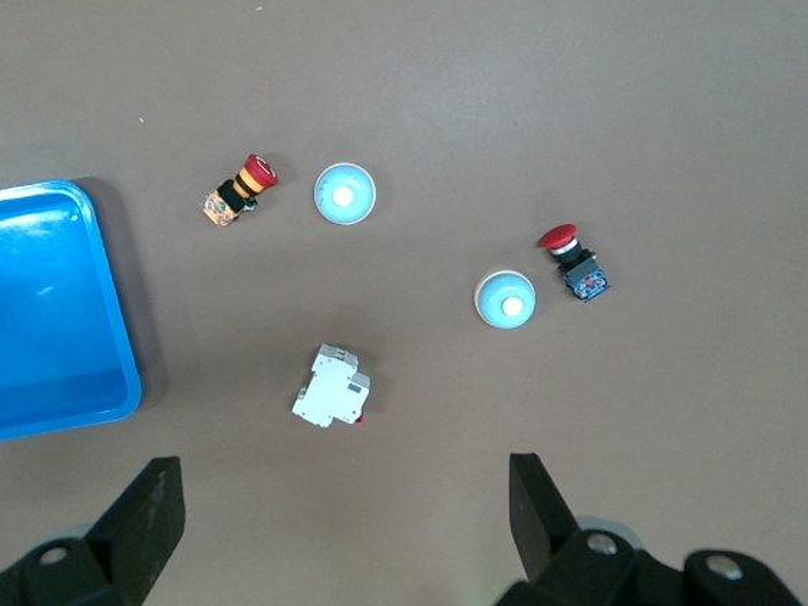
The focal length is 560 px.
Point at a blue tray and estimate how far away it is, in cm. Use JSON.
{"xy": [26, 353], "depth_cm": 61.8}
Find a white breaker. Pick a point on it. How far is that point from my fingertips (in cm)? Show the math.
Where the fingertips would meet: at (345, 466), depth ≈ 16.4 cm
White breaker: at (336, 394), depth ≈ 59.2 cm
Forward = object depth − fingertip depth = 59.2 − 16.4 = 42.8 cm
Right of the fingertips ≈ -3.8 cm
Down from the fingertips ≈ 7.9 cm
Straight-line distance = √(forward² + right² + down²) = √(42.8² + (-3.8)² + 7.9²) = 43.7 cm
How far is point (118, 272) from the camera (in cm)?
60.3
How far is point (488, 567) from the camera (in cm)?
66.7
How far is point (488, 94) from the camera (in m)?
0.569
